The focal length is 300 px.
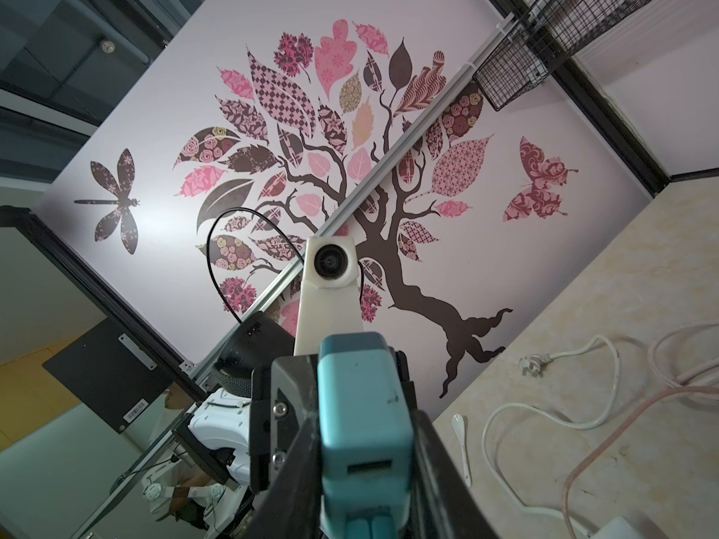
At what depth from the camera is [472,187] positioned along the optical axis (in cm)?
66.6

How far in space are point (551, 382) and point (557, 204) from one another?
384 mm

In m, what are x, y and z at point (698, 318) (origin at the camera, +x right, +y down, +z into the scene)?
(0.435, 0.058, 0.380)

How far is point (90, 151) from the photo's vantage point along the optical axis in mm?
665

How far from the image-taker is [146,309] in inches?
27.80

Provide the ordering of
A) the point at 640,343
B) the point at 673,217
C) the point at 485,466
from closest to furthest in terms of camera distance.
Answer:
the point at 640,343, the point at 485,466, the point at 673,217

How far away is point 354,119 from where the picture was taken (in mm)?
649

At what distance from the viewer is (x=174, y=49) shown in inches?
24.94

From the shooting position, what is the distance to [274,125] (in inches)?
25.66

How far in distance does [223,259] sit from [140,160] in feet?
0.877

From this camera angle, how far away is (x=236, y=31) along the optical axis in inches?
24.69

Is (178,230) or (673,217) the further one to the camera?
(178,230)

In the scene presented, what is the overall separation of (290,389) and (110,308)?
74.6 cm

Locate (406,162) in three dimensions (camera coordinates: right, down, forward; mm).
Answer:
(104, -224, 660)

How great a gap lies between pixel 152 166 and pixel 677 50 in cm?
99.7

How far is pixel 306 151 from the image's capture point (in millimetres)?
659

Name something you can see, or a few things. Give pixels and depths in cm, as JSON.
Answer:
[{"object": "white barcode sticker", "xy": [137, 407], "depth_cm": 78.2}, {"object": "black panel", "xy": [97, 368], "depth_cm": 75.8}]

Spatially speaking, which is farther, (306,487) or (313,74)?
(313,74)
